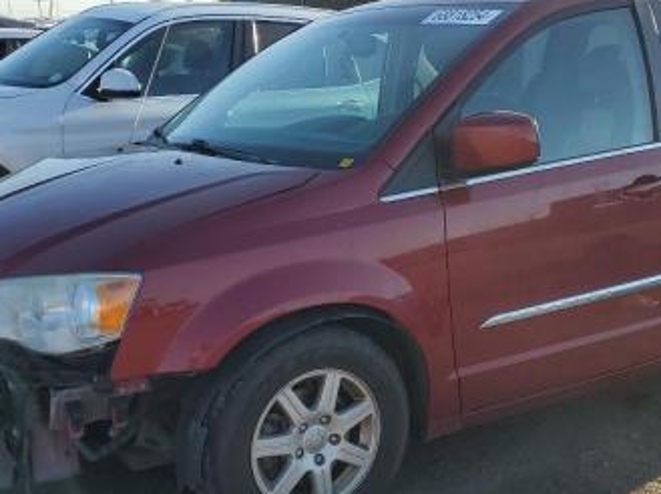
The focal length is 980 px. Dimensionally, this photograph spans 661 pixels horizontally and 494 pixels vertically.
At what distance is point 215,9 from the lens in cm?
703

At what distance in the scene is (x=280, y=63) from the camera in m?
4.45

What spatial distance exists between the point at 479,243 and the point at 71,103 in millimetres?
3834

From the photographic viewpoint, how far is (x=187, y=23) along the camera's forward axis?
6874mm

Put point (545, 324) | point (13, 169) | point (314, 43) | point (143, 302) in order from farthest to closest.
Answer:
point (13, 169), point (314, 43), point (545, 324), point (143, 302)

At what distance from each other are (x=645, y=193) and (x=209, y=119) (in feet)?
6.06

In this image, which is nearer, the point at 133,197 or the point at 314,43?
the point at 133,197

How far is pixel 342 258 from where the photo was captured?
3.21 metres

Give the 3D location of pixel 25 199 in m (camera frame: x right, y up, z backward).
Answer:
(-1.08, 0.17, -3.66)

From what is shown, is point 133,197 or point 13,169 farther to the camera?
point 13,169

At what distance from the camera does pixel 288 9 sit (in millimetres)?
7420

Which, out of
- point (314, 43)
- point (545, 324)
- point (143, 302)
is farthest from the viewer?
point (314, 43)

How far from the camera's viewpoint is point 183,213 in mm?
3222

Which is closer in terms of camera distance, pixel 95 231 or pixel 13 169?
pixel 95 231

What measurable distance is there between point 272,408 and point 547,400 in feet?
3.84

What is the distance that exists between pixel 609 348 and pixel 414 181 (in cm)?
112

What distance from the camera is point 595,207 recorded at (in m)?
3.67

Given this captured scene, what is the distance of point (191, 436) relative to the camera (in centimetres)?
310

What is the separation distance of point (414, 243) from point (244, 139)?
96cm

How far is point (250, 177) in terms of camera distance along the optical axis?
3432mm

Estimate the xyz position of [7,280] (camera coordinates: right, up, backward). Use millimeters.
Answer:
(-996, -105, -3174)

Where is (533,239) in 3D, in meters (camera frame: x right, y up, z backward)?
(0.74, 0.03, -3.53)

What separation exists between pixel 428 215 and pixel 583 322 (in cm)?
84
